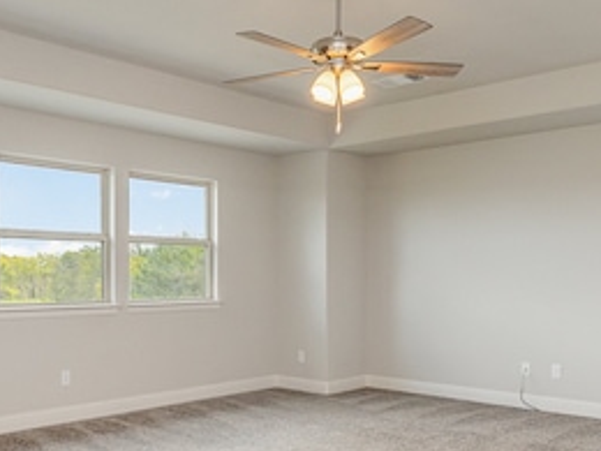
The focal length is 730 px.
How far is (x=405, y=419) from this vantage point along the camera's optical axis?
19.2 feet

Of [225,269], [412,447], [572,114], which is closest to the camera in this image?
[412,447]

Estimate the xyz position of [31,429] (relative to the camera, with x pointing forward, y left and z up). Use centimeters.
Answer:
(532, 205, -154)

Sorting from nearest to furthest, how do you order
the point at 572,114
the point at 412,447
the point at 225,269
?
the point at 412,447, the point at 572,114, the point at 225,269

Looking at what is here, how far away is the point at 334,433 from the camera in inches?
210

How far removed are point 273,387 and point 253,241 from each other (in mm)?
1505

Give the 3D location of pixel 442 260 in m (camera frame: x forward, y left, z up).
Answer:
(7.12, -1.35, -0.35)

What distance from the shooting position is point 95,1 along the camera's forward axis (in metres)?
4.21

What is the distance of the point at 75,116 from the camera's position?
226 inches

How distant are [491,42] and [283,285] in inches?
134

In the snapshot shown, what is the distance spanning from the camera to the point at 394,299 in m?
7.43

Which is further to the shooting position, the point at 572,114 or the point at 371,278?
the point at 371,278

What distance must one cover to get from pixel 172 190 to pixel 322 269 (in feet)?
5.44

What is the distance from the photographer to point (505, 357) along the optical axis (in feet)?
21.8

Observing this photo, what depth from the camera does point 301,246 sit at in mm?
7385

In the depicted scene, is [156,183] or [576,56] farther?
[156,183]

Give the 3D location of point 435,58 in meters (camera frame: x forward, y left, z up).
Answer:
(5.32, -0.93, 1.15)

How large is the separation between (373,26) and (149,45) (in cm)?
151

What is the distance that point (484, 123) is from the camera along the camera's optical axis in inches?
243

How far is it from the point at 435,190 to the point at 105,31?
368 centimetres

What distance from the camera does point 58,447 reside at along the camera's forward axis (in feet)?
15.7

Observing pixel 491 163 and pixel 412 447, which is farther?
pixel 491 163

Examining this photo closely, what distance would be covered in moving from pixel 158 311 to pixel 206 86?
6.50 ft
